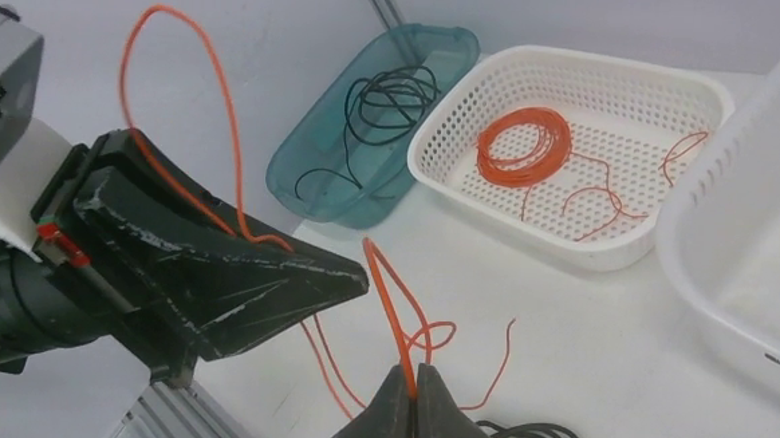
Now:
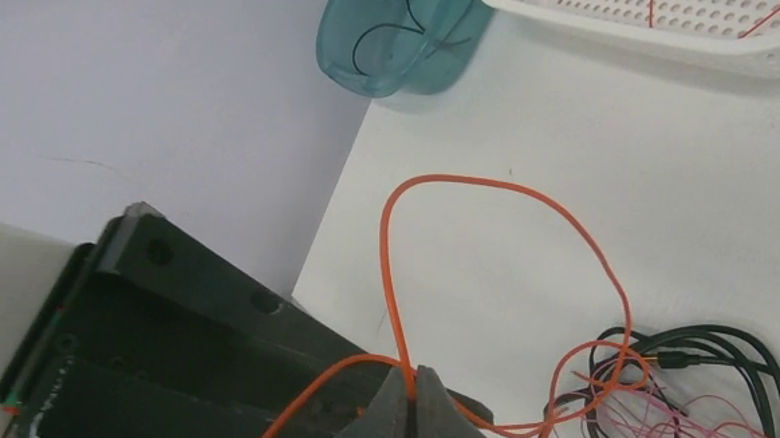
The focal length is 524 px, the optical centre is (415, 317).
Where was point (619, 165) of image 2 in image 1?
[494, 306]
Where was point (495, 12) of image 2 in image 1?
[416, 183]
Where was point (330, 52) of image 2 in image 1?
[278, 178]
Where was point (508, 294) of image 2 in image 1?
hidden
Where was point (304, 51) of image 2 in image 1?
[254, 171]
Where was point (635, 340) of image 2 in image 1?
[496, 431]
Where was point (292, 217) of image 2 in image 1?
hidden
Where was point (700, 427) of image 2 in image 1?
out of view
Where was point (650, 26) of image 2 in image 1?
[521, 220]
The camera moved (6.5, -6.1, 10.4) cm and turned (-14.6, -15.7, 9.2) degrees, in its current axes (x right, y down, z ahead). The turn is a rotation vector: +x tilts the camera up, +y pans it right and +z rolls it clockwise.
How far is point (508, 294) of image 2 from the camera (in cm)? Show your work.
Same point in image 1: hidden, so can't triangulate
Depth by eye ≈ 50.5 cm
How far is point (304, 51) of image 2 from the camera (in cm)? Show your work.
Same point in image 1: (254, 171)
Lens distortion: small
Without the rotation = (254, 171) rotated by (14.6, 15.7, -9.2) degrees = (361, 44)
Shift in x = 361 − 304 = 57 px
Pixels from centre = 361 − 415 = -54 px
Depth = (focal length × move right − pixels from centre × move ahead) / shift = (524 × 6.5 − (-54) × 10.4) / 57 = (3406 − (-561.6)) / 57 = 3967.6 / 57 = 69.6 cm
